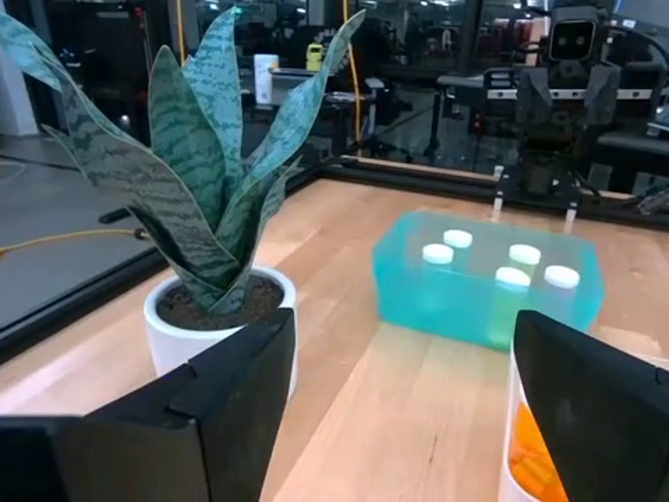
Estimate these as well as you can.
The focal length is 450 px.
[request] Depth reading at pixel (375, 135)?
1. 17035 millimeters
2. 3552 millimeters
3. 7778 millimeters
4. 1622 millimeters
[reply] 2
[request] Range to pixel (250, 423)?
1. 41 millimeters
2. 81 millimeters
[reply] 2
[request] By how much does the camera's distance to pixel (370, 55) exceed its distance to pixel (541, 267)?
1. 2752 millimeters
2. 11004 millimeters
3. 6933 millimeters
4. 4368 millimeters
[reply] 1
[request] Give me the depth of pixel (386, 74).
1. 3192 millimeters
2. 1539 millimeters
3. 742 millimeters
[reply] 1
[request] Where along the depth axis is pixel (466, 455), counting from the camera?
1. 61 millimeters
2. 131 millimeters
3. 28 millimeters
4. 285 millimeters
[reply] 4
[request] Distance between pixel (466, 455) and pixel (250, 423) please
1. 249 millimeters
2. 385 millimeters
[reply] 1
[request] Please report the distance between the lens and pixel (254, 197).
1. 531 millimeters
2. 1054 millimeters
3. 135 millimeters
4. 268 millimeters
[reply] 4
